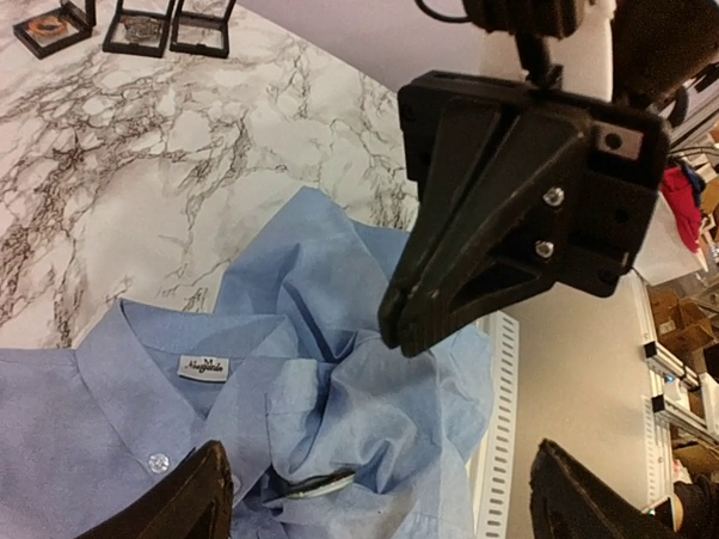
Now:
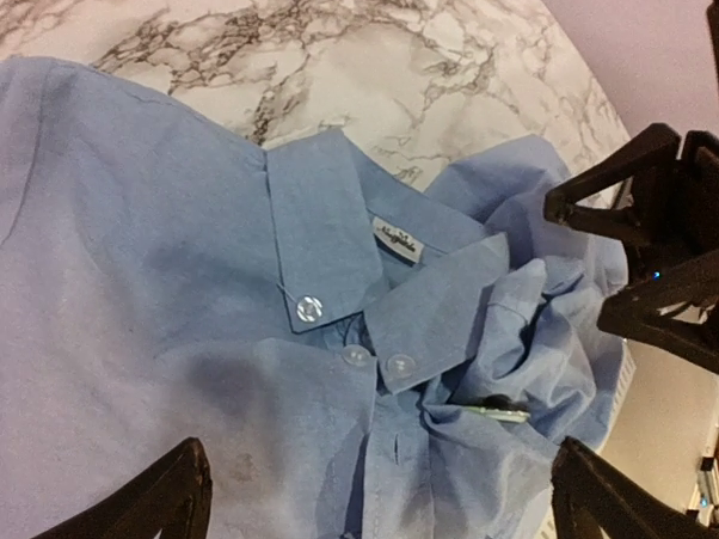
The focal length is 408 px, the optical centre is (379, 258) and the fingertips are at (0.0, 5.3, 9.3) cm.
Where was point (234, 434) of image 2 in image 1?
out of view
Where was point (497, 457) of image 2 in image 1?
[324, 528]
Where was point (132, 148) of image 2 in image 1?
out of view
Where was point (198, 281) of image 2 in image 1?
[78, 478]
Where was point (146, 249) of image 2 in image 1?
[33, 475]
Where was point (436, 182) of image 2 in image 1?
[220, 294]
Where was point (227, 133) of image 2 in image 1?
[40, 355]
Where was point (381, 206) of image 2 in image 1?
[181, 344]
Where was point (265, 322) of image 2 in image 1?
[136, 485]
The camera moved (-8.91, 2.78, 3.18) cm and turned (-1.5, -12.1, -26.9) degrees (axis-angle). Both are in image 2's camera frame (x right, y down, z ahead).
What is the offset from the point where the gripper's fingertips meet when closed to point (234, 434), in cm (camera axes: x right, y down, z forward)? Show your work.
Same point in image 1: out of view, so can't triangulate
Depth ≈ 13.4 cm
Right of the camera ≈ -5.3 cm
Down from the camera ≈ 6.5 cm
Offset = (right, down, depth) - fingertips = (-5.3, 6.5, 13.4) - (0.0, 5.3, 9.3) = (-5.3, 1.2, 4.1) cm
Between the fingers? no
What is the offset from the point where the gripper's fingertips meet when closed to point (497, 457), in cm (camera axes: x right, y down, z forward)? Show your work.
Same point in image 1: (324, 528)
Lens distortion: too large to triangulate
Depth ≈ 13.8 cm
Right of the camera ≈ 4.5 cm
Down from the camera ≈ 7.5 cm
Offset = (right, down, depth) - fingertips = (4.5, 7.5, 13.8) - (0.0, 5.3, 9.3) = (4.5, 2.2, 4.5) cm
Between the fingers? no
